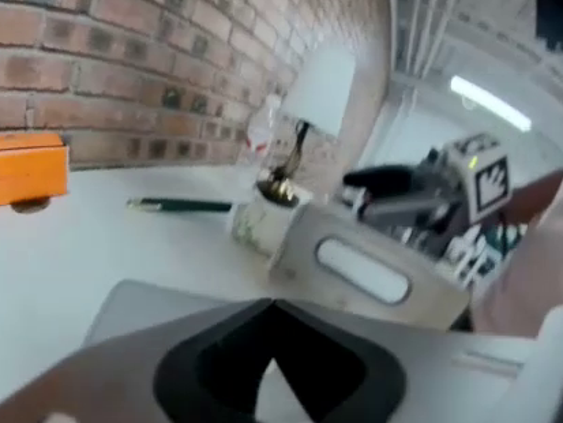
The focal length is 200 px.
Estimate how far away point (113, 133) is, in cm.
32.9
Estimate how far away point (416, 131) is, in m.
2.615
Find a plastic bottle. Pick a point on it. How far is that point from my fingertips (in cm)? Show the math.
Where the fingertips would meet: at (276, 296), depth: about 11.0 cm
Plastic bottle: at (262, 123), depth: about 42.4 cm
Forward = object depth - fingertip depth = 42.4 - 11.0 = 31.4 cm
Right of the fingertips: about -0.8 cm
Down from the fingertips: about -22.2 cm
Straight-line distance = sqrt(forward^2 + right^2 + down^2) = sqrt(31.4^2 + (-0.8)^2 + (-22.2)^2) = 38.5 cm
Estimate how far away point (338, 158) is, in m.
1.969
